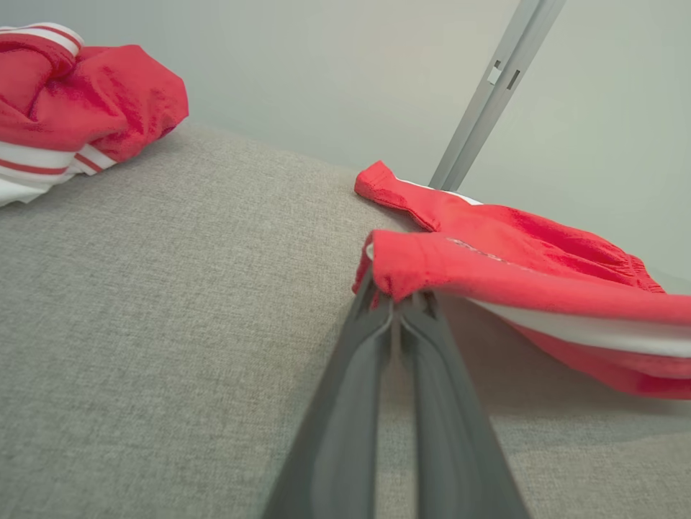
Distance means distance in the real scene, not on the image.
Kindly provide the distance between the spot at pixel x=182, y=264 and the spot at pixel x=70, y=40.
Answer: 16.3 centimeters
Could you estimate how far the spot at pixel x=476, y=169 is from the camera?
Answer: 70.0 centimeters
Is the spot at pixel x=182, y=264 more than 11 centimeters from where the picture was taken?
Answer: yes
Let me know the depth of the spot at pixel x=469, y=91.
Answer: 60.2 centimeters
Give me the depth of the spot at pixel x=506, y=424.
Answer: 17.7 centimeters
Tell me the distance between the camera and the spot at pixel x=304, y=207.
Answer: 27.2 centimeters
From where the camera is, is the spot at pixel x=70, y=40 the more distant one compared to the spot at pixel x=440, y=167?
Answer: no
